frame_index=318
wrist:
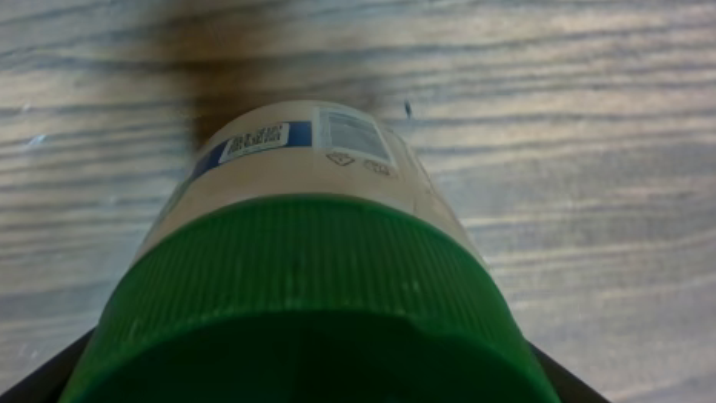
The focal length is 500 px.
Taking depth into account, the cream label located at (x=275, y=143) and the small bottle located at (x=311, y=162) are 0.012 metres apart.
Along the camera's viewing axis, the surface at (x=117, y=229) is 0.149 metres out.
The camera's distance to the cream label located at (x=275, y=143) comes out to 0.086 metres.
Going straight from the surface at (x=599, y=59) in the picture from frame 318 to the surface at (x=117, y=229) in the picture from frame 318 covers 0.158 metres.
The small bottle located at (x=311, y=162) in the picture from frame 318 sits 0.078 metres from the camera.
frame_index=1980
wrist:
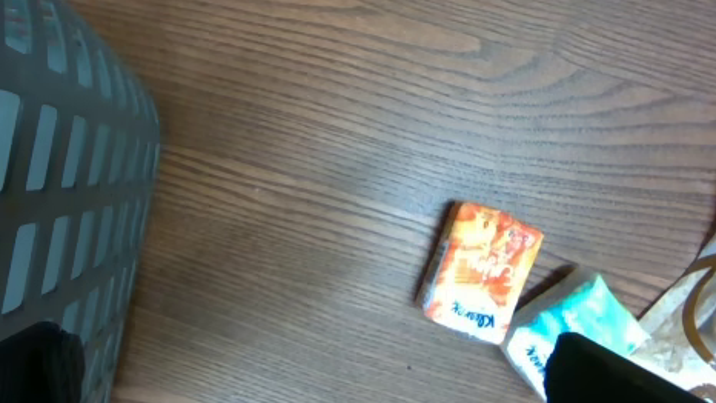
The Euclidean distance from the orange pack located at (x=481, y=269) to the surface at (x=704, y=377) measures 0.167 metres.
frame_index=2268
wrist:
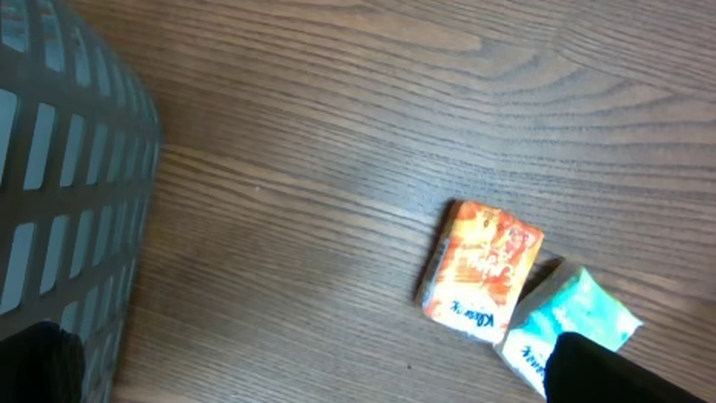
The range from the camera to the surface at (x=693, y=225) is 0.350 metres.
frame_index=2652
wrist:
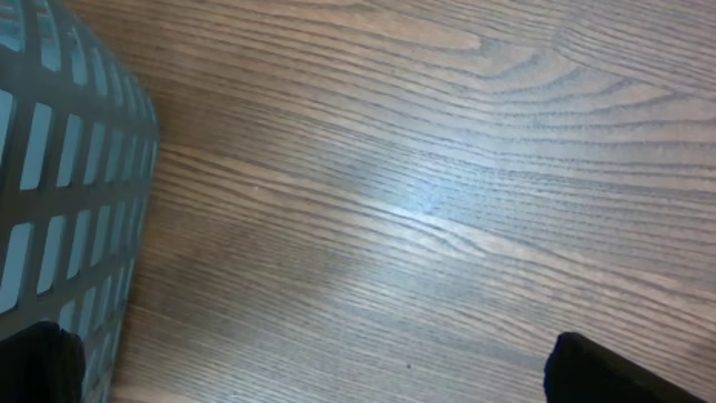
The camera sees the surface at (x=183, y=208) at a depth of 0.325 metres.
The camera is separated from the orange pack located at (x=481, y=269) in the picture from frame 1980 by 0.315 metres.
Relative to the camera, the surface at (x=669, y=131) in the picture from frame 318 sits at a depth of 0.175 metres.
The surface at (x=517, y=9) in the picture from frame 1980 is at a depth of 0.337 metres.
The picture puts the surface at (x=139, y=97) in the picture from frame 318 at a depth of 0.134 metres.
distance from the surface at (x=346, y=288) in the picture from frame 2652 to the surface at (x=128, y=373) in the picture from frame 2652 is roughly 0.158 metres
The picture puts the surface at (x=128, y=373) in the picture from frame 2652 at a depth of 0.328 metres.
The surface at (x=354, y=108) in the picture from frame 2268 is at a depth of 0.331 metres.
